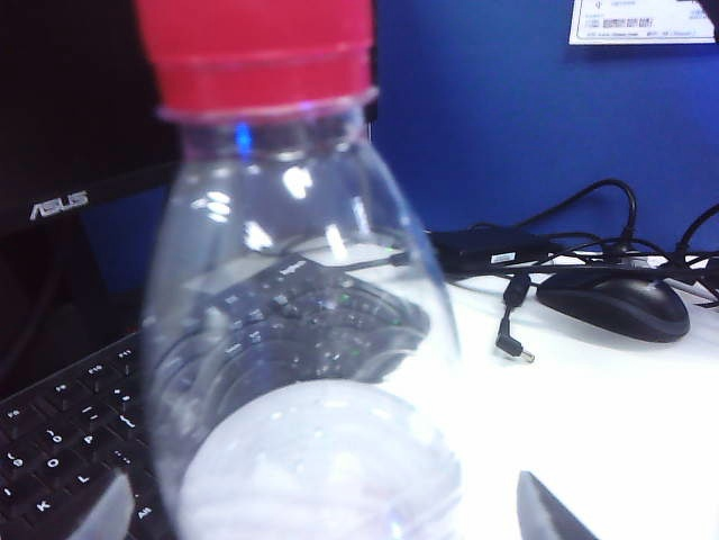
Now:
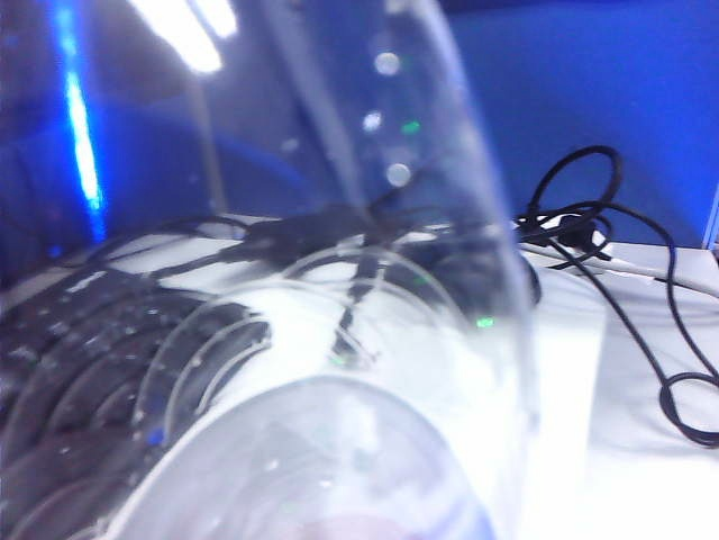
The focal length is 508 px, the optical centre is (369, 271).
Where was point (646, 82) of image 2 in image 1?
out of view
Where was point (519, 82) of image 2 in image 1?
[679, 128]
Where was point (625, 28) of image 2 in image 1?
out of view
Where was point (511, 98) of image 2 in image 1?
[669, 142]
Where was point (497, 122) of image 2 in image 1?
[652, 163]
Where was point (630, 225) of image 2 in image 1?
out of view
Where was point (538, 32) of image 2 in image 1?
[704, 84]
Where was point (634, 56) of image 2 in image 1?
out of view
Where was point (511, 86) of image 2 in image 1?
[671, 131]
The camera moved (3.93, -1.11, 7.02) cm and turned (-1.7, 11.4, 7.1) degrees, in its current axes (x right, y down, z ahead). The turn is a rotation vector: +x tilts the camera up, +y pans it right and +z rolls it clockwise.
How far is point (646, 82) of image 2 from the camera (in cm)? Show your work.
Same point in image 1: out of view, so can't triangulate
Depth ~ 41.9 cm
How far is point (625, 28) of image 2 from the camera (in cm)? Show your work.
Same point in image 1: out of view, so can't triangulate
Depth ~ 41.0 cm
